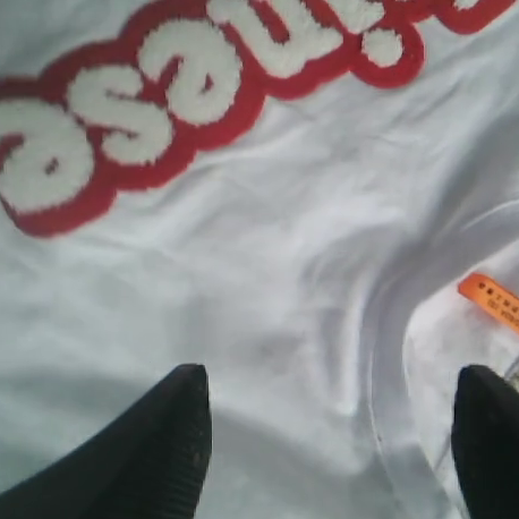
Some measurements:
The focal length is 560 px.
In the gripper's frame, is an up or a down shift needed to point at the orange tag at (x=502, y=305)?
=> down
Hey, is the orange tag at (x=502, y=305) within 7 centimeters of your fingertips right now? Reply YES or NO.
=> NO
